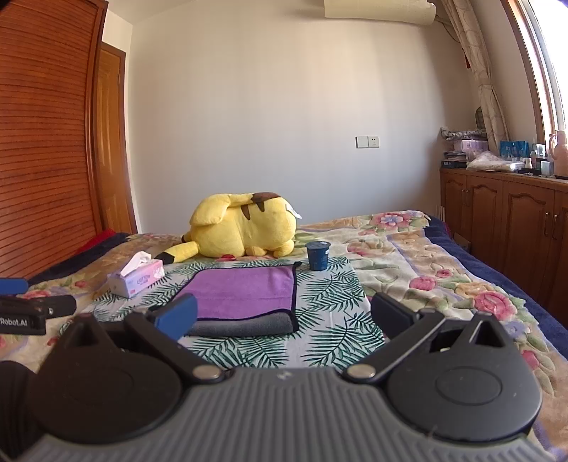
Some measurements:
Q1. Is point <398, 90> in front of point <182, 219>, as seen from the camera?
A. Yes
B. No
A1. A. Yes

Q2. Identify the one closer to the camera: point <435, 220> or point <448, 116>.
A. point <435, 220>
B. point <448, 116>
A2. A. point <435, 220>

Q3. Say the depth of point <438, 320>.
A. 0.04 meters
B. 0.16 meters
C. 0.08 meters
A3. C. 0.08 meters

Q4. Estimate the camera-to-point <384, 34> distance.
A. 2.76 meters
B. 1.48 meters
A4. B. 1.48 meters

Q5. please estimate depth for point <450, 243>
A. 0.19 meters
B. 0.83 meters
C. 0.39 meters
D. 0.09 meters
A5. B. 0.83 meters

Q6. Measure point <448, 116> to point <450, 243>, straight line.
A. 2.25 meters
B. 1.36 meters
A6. B. 1.36 meters

